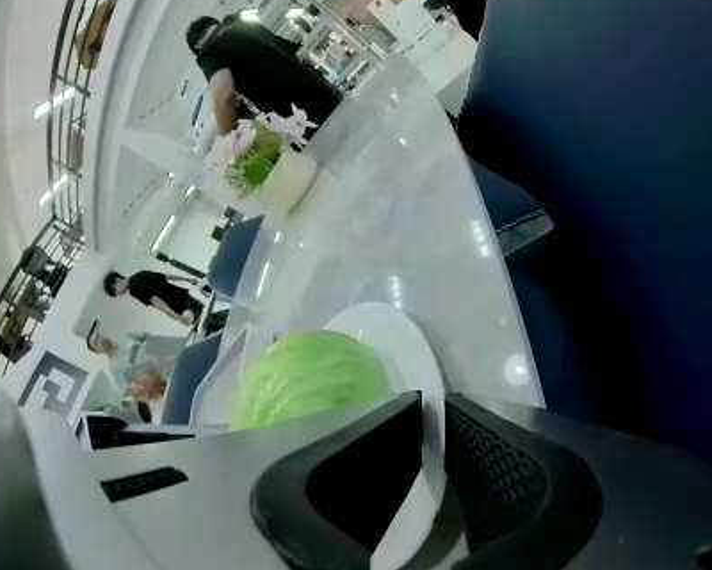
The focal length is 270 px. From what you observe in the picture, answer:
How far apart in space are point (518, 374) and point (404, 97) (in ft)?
1.191

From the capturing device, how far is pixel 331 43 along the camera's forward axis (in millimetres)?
2068

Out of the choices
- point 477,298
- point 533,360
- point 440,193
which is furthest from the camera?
point 440,193

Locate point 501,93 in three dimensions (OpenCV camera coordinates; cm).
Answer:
(9.8, -14.1, 14.7)

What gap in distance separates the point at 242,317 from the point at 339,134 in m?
0.413

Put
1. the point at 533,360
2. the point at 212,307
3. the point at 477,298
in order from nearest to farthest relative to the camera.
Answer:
the point at 533,360
the point at 477,298
the point at 212,307

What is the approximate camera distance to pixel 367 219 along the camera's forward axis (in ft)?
0.759

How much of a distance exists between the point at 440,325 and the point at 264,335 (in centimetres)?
23.0

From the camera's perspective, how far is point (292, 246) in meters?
0.415

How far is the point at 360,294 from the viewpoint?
7.63 inches

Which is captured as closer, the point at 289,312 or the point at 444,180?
the point at 444,180

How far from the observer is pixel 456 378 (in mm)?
105

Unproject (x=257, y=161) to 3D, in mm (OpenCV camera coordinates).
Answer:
(-184, -215, 460)

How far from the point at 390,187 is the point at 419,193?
0.155 ft

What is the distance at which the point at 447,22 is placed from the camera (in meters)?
3.295

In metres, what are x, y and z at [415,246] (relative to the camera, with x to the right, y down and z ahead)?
(0.036, -0.023, 0.159)

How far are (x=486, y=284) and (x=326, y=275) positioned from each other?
6.86 inches

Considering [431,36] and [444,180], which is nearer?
[444,180]

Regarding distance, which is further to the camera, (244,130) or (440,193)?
(244,130)

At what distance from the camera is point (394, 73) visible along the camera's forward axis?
17.07 inches

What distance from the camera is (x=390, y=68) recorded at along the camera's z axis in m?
0.492

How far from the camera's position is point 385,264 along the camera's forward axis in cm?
18.1

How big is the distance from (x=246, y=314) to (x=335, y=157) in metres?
0.323
